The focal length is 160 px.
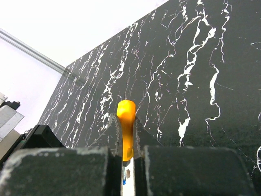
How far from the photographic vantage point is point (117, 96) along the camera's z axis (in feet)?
1.180

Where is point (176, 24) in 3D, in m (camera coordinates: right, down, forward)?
(0.094, -0.158, 0.333)

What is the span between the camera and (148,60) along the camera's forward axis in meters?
0.340

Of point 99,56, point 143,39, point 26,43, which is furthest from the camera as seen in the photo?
point 26,43

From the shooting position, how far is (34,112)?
2.468ft

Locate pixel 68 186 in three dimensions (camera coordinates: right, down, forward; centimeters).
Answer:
(-1.3, 1.7, 3.2)

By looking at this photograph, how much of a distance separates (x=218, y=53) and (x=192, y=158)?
0.236m

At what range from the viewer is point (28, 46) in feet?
2.456

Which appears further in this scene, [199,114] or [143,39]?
[143,39]

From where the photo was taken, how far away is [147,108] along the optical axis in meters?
0.276

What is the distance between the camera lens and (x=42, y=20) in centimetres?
58.1

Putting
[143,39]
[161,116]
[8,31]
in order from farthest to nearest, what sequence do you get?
[8,31], [143,39], [161,116]

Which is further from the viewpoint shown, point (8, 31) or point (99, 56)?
point (8, 31)

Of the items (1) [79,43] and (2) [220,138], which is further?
(1) [79,43]

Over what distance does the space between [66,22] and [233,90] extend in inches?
22.81

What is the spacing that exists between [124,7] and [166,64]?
27.4 cm

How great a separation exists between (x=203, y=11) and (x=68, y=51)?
1.986 ft

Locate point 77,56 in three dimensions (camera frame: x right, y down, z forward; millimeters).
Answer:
(-260, -203, 755)

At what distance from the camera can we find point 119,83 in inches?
14.93

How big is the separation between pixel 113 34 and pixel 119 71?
0.230 m

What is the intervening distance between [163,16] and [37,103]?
2.264 feet

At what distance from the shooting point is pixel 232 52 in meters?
0.213

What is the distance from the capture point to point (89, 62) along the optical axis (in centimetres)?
60.8
